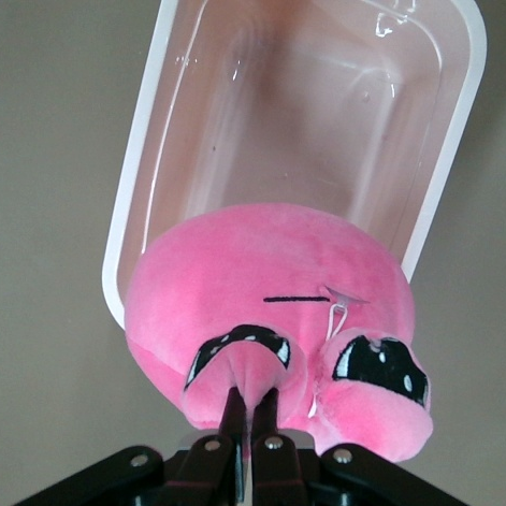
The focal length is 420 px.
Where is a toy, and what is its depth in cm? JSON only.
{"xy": [255, 298], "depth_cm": 20.3}
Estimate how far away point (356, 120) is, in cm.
43.5
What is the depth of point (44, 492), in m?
0.098
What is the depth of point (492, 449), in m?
0.509
